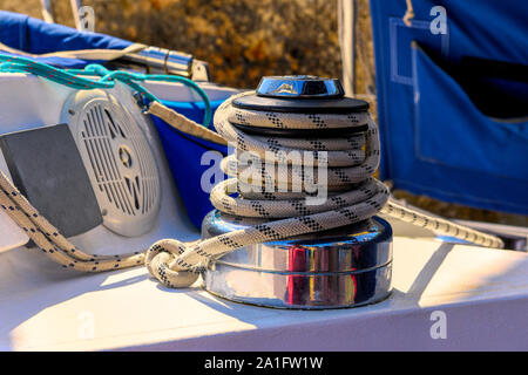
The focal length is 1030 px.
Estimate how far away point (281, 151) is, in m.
0.752
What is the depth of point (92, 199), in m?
0.924
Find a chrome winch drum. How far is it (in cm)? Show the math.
Location: (308, 254)
Edge pixels: (298, 76), (305, 308)
Apparent span = √((305 - 298)² + (308 - 76)²) = 232 px
True span ≈ 17.1 cm
Distance = focal length · true span / apparent span = 1030 · 17.1 / 232 = 75.9 cm
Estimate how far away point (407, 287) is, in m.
0.806
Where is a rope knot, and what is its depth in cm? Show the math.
Location: (169, 264)
Edge pixels: (154, 244), (188, 286)
Apparent span = √((188 - 154)² + (286 - 244)²) = 54 px
True span ≈ 4.4 cm
Distance = focal length · true span / apparent span = 1030 · 4.4 / 54 = 83.9 cm
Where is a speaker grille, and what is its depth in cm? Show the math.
Location: (116, 162)
Edge pixels: (92, 94), (141, 233)
Apparent span = √((141 - 92)² + (233 - 94)²) = 147 px
True span ≈ 14.1 cm
Distance = focal length · true span / apparent span = 1030 · 14.1 / 147 = 98.8 cm
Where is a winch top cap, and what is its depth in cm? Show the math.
Location: (300, 96)
Edge pixels: (236, 97), (367, 103)
Apparent span = √((367 - 236)² + (103 - 97)²) = 131 px
True span ≈ 9.8 cm
Distance = focal length · true span / apparent span = 1030 · 9.8 / 131 = 77.1 cm
